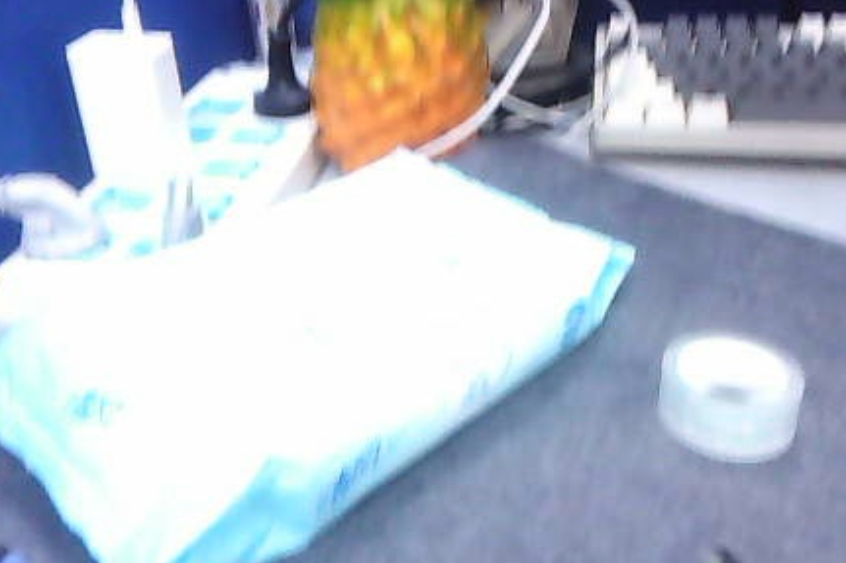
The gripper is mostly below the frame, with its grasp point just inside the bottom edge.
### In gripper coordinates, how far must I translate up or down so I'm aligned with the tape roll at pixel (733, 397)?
down by 126 mm

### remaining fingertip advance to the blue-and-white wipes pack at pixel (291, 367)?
146 mm

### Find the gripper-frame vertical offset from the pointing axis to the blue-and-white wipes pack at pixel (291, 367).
down by 94 mm

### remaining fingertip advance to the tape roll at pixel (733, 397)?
171 mm

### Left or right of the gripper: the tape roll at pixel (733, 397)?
right

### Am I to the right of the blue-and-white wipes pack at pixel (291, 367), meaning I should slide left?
yep

